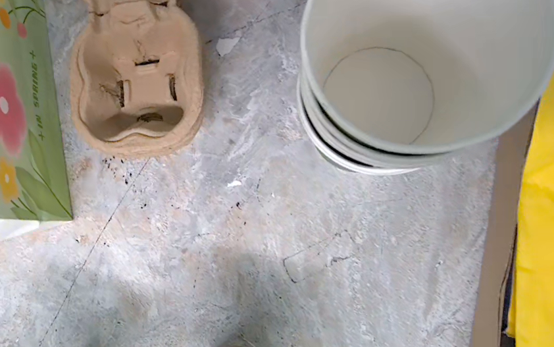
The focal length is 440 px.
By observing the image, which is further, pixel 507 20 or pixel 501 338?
pixel 501 338

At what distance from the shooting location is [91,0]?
1.042 ft

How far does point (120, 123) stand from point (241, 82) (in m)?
0.11

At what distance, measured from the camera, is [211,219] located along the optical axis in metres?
0.37

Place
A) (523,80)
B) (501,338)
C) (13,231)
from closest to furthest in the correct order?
(523,80) < (501,338) < (13,231)

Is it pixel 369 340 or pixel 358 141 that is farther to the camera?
pixel 369 340

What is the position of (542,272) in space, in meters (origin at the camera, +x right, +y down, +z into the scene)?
(0.147, 0.053, 0.315)

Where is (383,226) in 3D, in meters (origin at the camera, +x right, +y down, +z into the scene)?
(0.072, 0.036, 0.365)

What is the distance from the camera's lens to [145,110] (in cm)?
35.3

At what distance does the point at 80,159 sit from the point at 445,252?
296 mm

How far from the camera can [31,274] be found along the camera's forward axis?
0.37 m

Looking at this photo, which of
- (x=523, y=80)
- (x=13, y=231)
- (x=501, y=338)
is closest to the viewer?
(x=523, y=80)

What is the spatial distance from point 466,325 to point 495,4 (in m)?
0.23

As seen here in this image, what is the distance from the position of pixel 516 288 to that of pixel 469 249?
51mm

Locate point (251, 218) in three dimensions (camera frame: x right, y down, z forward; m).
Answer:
(-0.024, 0.033, 0.368)

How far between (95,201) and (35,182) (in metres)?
0.07

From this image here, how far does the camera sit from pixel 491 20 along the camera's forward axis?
21.0 cm

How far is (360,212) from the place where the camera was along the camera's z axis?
1.203 feet

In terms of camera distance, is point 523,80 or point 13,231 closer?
point 523,80

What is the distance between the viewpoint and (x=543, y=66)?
182mm

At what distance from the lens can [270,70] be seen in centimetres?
37.9

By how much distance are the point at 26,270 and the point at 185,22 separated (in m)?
0.25

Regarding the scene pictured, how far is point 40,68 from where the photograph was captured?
1.173ft
